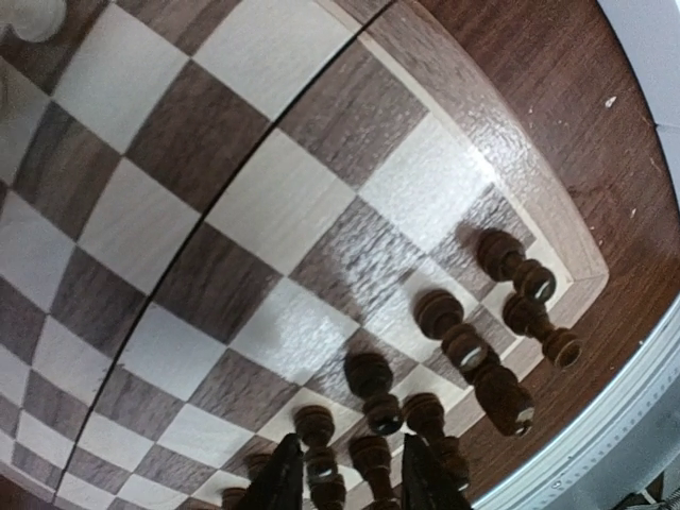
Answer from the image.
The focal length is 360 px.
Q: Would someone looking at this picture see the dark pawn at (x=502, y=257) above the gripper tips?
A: Yes.
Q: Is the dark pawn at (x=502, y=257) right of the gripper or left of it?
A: Right.
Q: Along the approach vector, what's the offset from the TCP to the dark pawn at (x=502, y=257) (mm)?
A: Approximately 32 millimetres.
